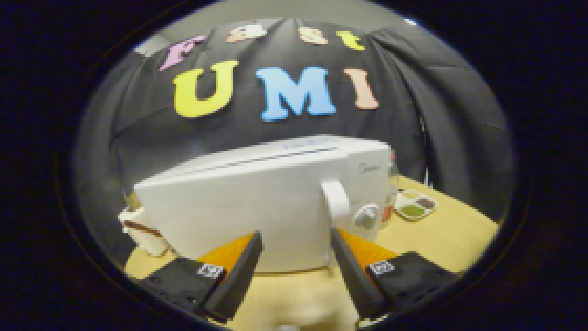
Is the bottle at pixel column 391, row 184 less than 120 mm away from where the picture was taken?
no
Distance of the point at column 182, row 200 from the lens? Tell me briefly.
The depth is 152 mm.
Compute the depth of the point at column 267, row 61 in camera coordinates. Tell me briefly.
That's 540 mm.
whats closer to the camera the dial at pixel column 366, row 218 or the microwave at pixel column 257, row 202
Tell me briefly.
The microwave.
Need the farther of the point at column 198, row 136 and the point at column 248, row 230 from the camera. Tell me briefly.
The point at column 198, row 136.
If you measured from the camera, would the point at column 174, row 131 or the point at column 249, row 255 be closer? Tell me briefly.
the point at column 249, row 255
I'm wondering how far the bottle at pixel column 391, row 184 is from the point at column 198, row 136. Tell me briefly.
Looks like 700 mm.
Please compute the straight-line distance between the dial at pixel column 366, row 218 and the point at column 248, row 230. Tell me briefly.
~171 mm
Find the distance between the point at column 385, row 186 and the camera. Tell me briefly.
188 mm, roughly.
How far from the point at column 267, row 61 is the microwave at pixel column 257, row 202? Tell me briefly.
About 753 mm.
